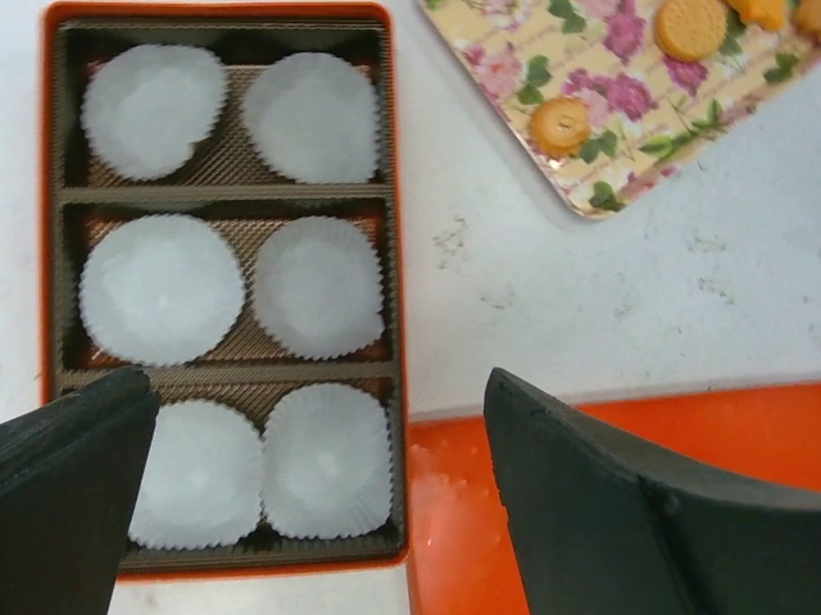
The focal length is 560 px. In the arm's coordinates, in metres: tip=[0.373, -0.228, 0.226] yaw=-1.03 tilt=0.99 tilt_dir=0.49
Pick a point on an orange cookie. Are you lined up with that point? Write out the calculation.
Orange cookie: pixel (689, 24)
Spot straight below the gripper: (301, 374)
Gap right in the picture ≈ 0.264 m
Gap up in the picture ≈ 0.241 m
Picture right, in the arm's axes = (cos(yaw), sin(yaw)) = (cos(-1.03), sin(-1.03)) = (0.515, -0.857)
Picture up, in the arm's axes = (-sin(yaw), cos(yaw)) = (0.857, 0.515)
Move = gap right · picture right + gap up · picture up = 0.264 · (0.515, -0.857) + 0.241 · (0.857, 0.515) = (0.342, -0.102) m
Target = tip + move = (0.373, -0.228) + (0.342, -0.102) = (0.715, -0.330) m
Length of the move = √(0.342² + (-0.102)²) = 0.357 m
Lined up (within 0.02 m)? 0.357 ≥ 0.02, so no
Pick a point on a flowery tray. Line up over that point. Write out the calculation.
Flowery tray: pixel (541, 50)
Spot straight below the gripper: (301, 374)
Gap right in the picture ≈ 0.163 m
Gap up in the picture ≈ 0.223 m
Picture right, in the arm's axes = (cos(yaw), sin(yaw)) = (cos(-1.03), sin(-1.03)) = (0.515, -0.857)
Picture up, in the arm's axes = (-sin(yaw), cos(yaw)) = (0.857, 0.515)
Move = gap right · picture right + gap up · picture up = 0.163 · (0.515, -0.857) + 0.223 · (0.857, 0.515) = (0.275, -0.025) m
Target = tip + move = (0.373, -0.228) + (0.275, -0.025) = (0.648, -0.253) m
Length of the move = √(0.275² + (-0.025)²) = 0.276 m
Lined up before the move (within 0.02 m)? 0.276 ≥ 0.02, so no
